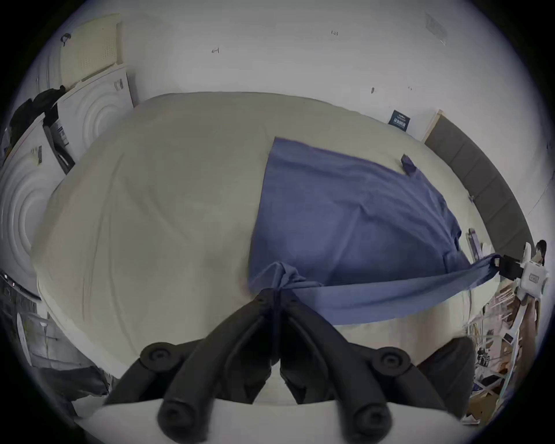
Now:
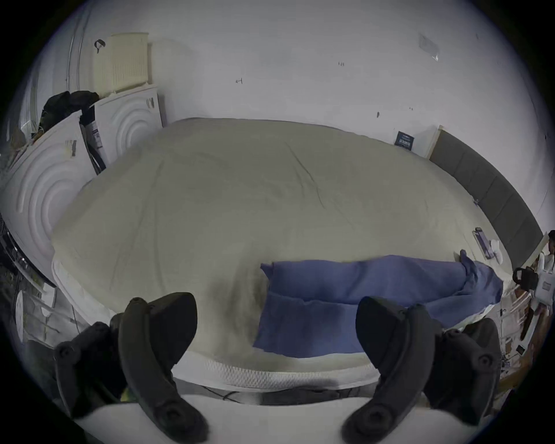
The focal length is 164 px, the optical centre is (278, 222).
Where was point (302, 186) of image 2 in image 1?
[272, 184]
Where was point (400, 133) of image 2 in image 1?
[395, 112]
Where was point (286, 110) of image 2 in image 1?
[268, 81]
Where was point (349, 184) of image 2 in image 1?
[332, 178]
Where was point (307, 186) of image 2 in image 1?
[278, 185]
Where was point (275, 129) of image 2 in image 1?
[252, 104]
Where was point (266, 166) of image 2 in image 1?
[231, 155]
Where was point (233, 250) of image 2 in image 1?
[184, 280]
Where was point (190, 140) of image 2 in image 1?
[154, 124]
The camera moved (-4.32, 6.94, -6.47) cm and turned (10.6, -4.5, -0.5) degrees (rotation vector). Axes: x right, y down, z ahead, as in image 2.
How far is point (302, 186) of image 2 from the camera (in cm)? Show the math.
Same point in image 1: (272, 184)
Lens distortion: small
With the camera's turn undone = (272, 184) rotated by (-10.6, 4.5, 0.5) degrees = (285, 215)
Parallax in y = 215 − 186 = 29 px
Pixels from centre = 215 − 222 = -7 px
Depth = (focal length × move down − pixels from centre × move ahead) ÷ parallax = (164 × 6.94 − (-7) × (-6.47)) ÷ 29 = (1138.16 − 45.29) ÷ 29 = 1092.87 ÷ 29 = 37.7 cm
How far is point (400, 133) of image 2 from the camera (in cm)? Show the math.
Same point in image 1: (395, 112)
Lens distortion: too large to triangulate
Depth ≈ 90.8 cm
